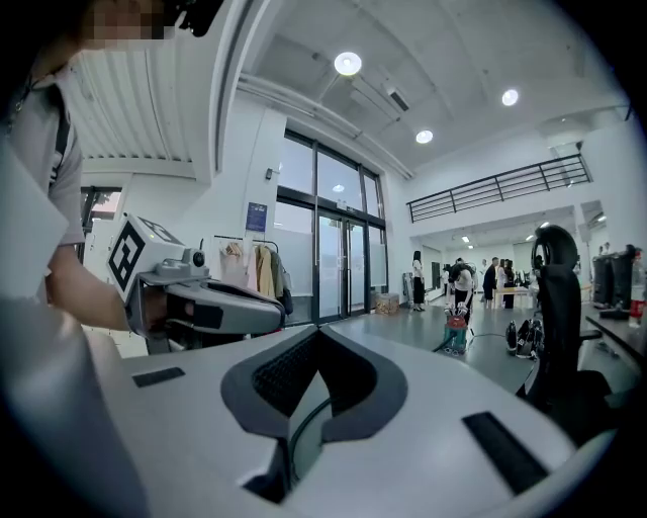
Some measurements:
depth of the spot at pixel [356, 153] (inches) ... 158
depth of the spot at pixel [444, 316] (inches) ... 120
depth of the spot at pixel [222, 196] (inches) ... 80
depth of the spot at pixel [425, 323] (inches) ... 110
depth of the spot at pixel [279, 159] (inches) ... 103
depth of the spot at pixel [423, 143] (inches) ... 155
